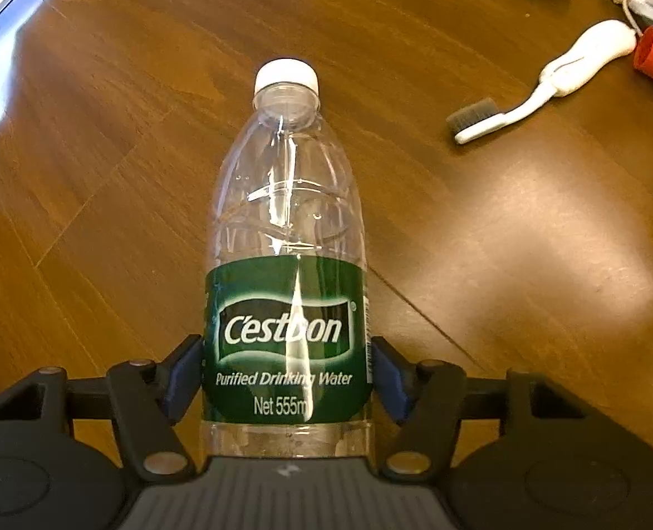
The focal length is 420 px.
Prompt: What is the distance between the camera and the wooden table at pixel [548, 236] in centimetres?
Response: That's 18.8 centimeters.

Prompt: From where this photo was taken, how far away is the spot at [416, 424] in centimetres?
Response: The spot at [416, 424] sits about 7.6 centimeters away.

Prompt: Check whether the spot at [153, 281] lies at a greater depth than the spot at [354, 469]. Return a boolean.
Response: True

